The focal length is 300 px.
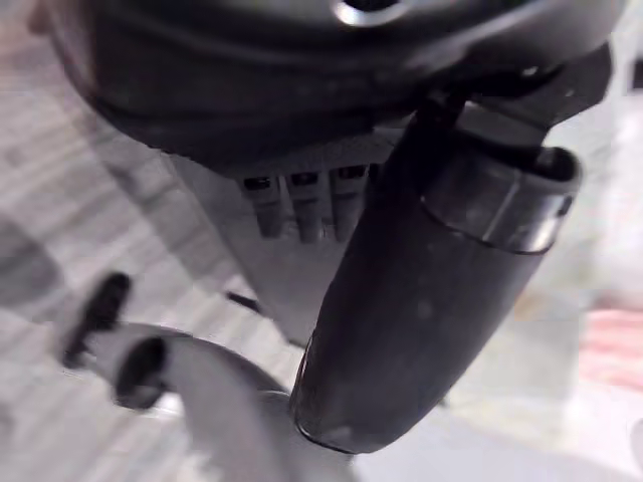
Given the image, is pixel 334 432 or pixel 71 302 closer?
pixel 334 432

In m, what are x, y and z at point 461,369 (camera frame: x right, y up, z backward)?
(0.027, -0.025, -0.066)

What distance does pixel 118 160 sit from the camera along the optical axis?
0.600m

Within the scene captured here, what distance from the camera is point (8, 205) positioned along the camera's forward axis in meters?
0.490

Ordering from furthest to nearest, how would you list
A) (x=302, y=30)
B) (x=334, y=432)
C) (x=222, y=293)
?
1. (x=222, y=293)
2. (x=334, y=432)
3. (x=302, y=30)

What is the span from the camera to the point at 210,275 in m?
0.826

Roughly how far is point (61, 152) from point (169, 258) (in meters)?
0.281

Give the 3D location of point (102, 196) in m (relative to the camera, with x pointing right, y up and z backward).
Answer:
(-0.454, 0.109, -0.592)

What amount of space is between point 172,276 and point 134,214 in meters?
0.169

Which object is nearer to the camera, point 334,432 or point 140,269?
point 334,432

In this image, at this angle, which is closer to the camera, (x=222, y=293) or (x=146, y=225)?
(x=146, y=225)

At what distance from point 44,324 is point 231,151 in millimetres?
723

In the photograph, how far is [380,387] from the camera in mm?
68

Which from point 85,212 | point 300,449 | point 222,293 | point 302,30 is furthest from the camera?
point 222,293

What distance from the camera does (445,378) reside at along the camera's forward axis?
66mm

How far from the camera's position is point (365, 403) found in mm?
72

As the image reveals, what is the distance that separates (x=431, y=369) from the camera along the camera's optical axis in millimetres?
64

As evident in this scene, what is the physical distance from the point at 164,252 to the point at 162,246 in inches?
0.58

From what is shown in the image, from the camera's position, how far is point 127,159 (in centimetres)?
61.3

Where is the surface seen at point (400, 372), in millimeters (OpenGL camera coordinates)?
(14, -26, -65)

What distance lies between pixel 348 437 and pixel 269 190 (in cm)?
9.7

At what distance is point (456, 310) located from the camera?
0.057m

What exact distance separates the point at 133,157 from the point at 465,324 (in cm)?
74.3
